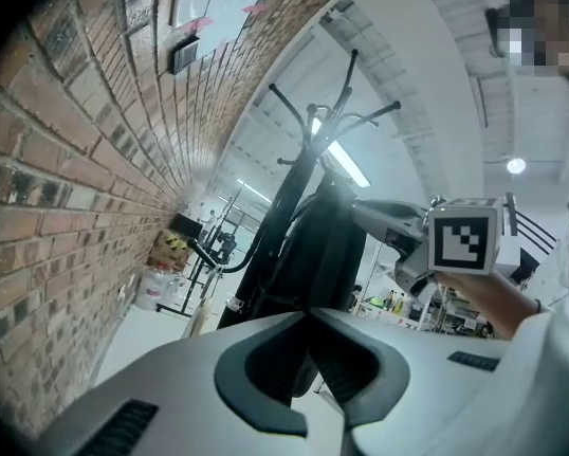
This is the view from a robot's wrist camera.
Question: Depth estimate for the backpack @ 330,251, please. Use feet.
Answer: 0.8

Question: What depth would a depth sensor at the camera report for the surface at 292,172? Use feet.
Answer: 1.2

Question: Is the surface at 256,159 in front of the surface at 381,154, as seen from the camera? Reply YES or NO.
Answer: NO

